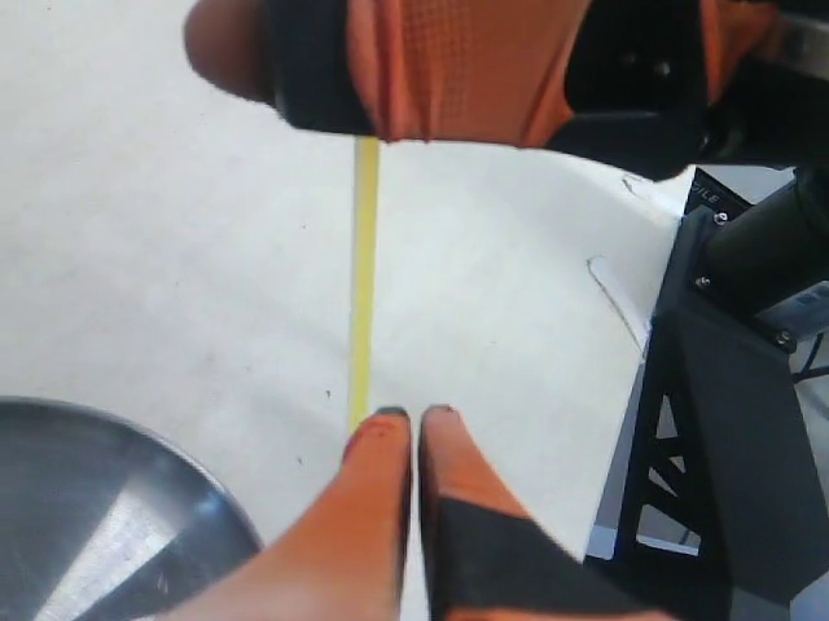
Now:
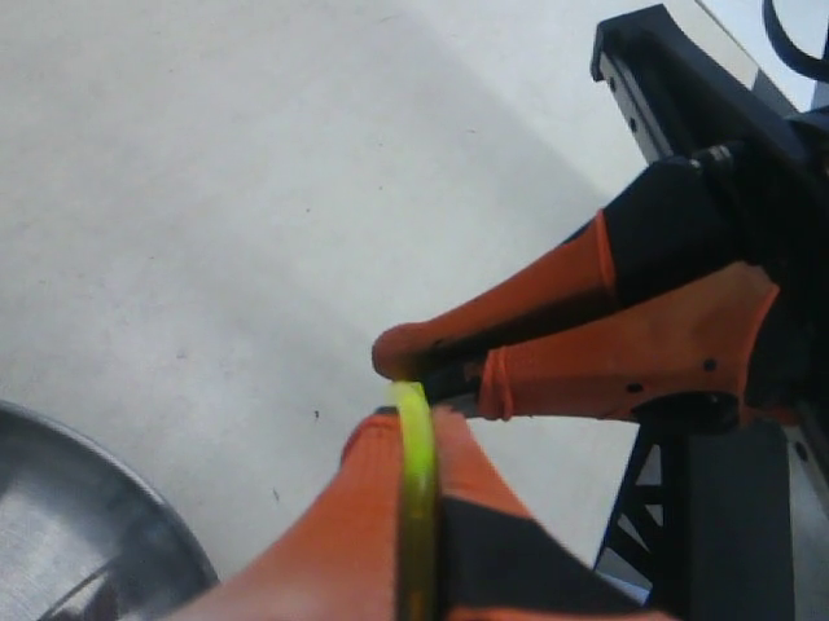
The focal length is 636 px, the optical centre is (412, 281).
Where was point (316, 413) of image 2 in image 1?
[328, 392]
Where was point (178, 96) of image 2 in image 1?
[188, 151]
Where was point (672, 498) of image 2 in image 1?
[689, 446]
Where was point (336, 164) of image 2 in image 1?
[327, 186]
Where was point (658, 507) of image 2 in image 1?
[679, 458]
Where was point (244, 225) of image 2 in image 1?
[252, 247]
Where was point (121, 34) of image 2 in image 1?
[138, 110]
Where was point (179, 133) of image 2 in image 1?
[192, 181]
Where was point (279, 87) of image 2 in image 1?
[272, 130]
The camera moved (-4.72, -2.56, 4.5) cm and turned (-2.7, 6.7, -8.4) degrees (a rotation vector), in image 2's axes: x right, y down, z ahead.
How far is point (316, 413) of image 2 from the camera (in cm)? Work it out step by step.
In image 1: (328, 392)
Lens distortion: small
Corrected for the turn = (328, 392) rotated by (2.7, -6.7, 8.4) degrees = (238, 345)
Shift in x = 238 - 316 = -78 px
Pixels from centre = 238 - 412 = -174 px
Depth = (focal length × move right - pixels from centre × move ahead) / shift = (636 × (-4.72) - (-174) × 4.5) / (-78) = (-3001.92 - (-783)) / (-78) = -2218.92 / (-78) = 28.4 cm
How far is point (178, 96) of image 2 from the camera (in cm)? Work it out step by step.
In image 1: (188, 151)
Lens distortion: small
Corrected for the turn = (188, 151) rotated by (2.7, -6.7, 8.4) degrees = (123, 73)
Shift in x = 123 - 178 = -55 px
Pixels from centre = 123 - 412 = -289 px
Depth = (focal length × move right - pixels from centre × move ahead) / shift = (636 × (-4.72) - (-289) × 4.5) / (-55) = (-3001.92 - (-1300.5)) / (-55) = -1701.42 / (-55) = 30.9 cm
